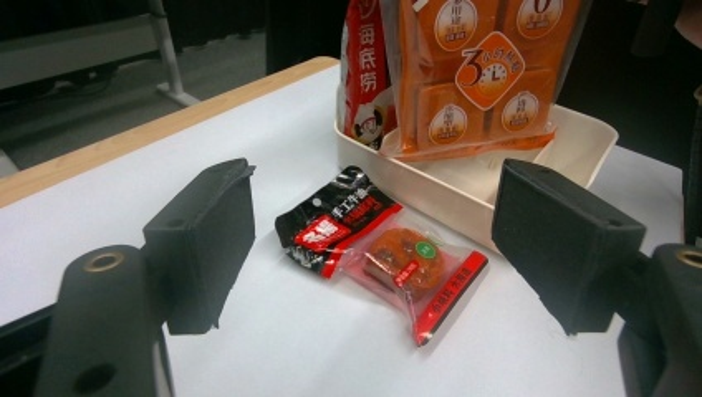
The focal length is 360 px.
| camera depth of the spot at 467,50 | 284 mm. |
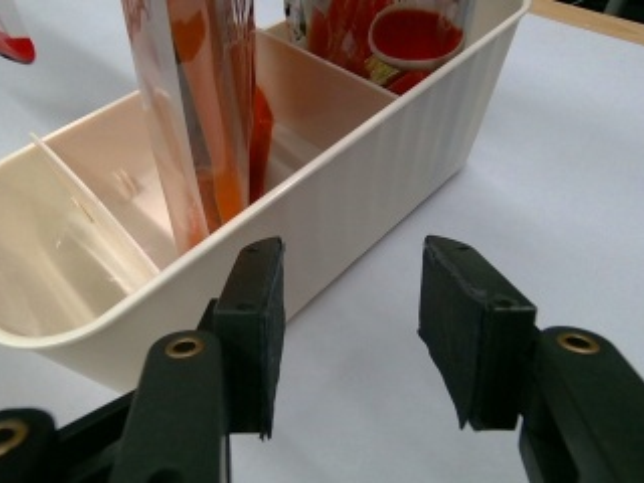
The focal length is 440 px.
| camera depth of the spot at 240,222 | 120 mm. |
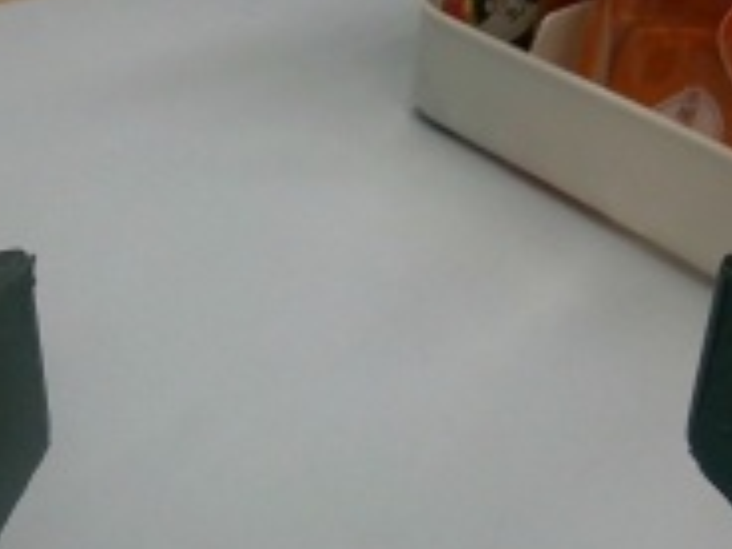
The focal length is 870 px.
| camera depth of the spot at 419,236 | 318 mm. |
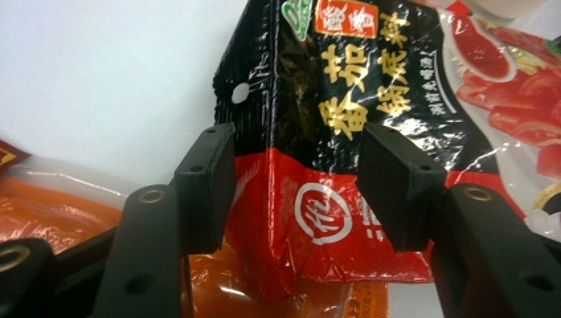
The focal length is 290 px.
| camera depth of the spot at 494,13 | 209 mm. |
